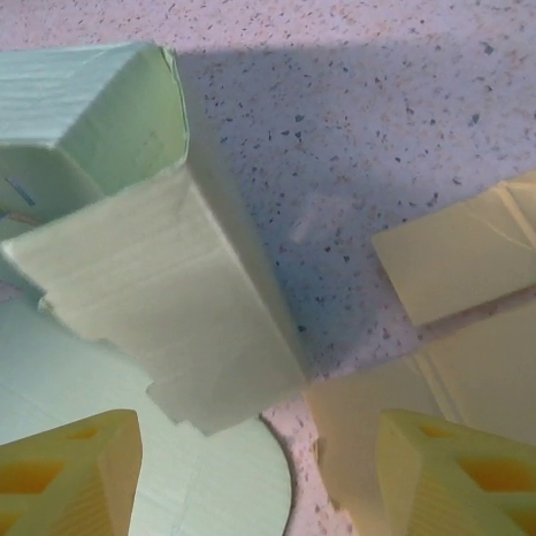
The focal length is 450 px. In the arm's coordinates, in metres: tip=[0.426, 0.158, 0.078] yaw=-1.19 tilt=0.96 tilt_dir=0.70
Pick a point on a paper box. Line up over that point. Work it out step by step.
Paper box: at (89, 142)
Where the gripper would land: (325, 443)
Gap right in the picture: about -0.024 m
Gap up in the picture: about 0.057 m
Picture right, in the arm's axes = (cos(yaw), sin(yaw)) = (cos(-1.19), sin(-1.19)) = (0.372, -0.928)
Picture up, in the arm's axes = (-sin(yaw), cos(yaw)) = (0.928, 0.372)
Move = gap right * picture right + gap up * picture up = -0.024 * (0.372, -0.928) + 0.057 * (0.928, 0.372) = (0.044, 0.043) m
New position = tip + move = (0.426, 0.158) + (0.044, 0.043) = (0.470, 0.201) m
Distance to move = sqrt(0.044^2 + 0.043^2) = 0.062 m
Lined up before moving (within 0.02 m)? 0.062 >= 0.02, so no
